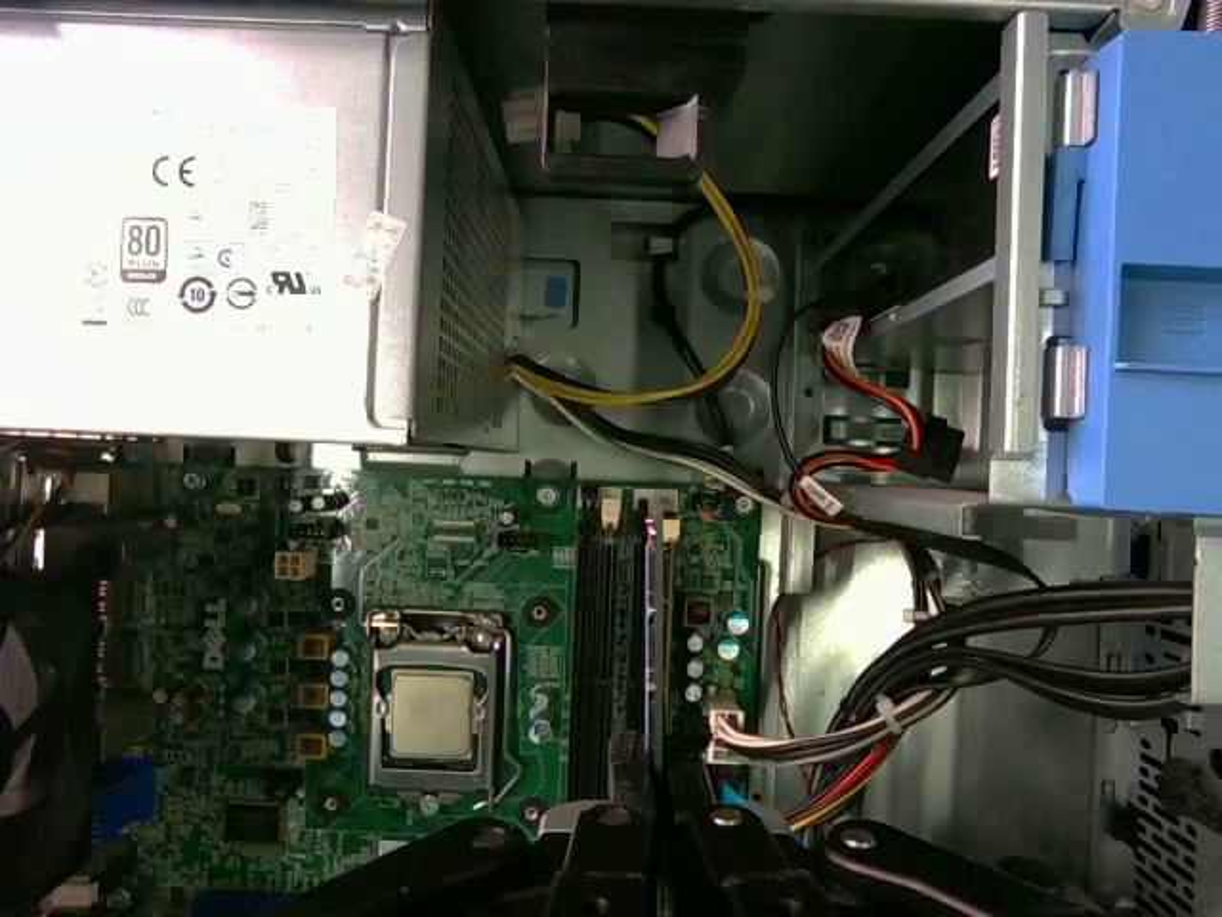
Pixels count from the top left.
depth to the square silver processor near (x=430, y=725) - 27.4 centimeters
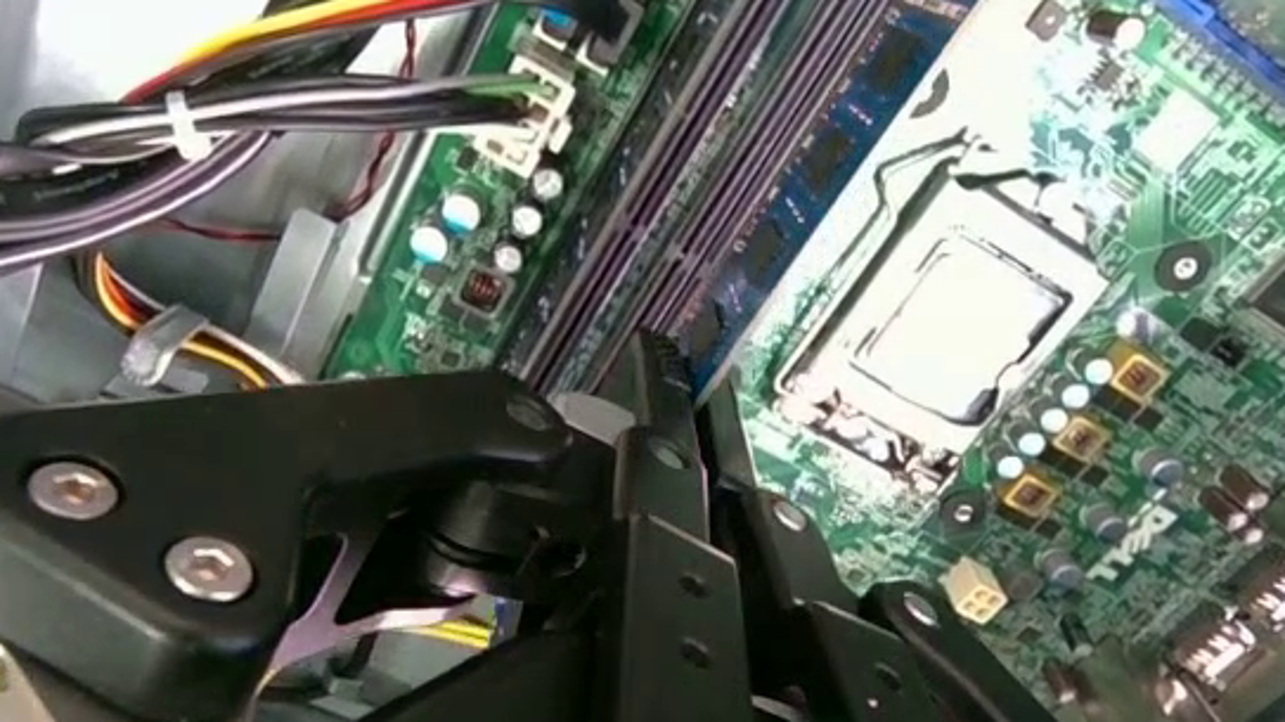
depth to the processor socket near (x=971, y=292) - 20.3 centimeters
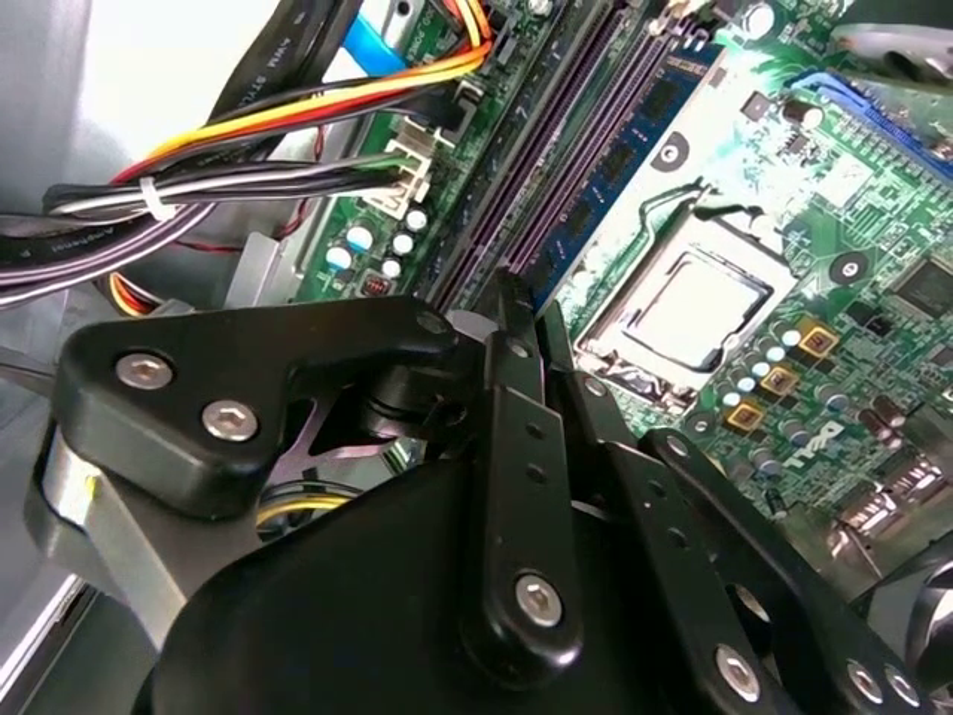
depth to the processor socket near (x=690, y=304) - 19.3 centimeters
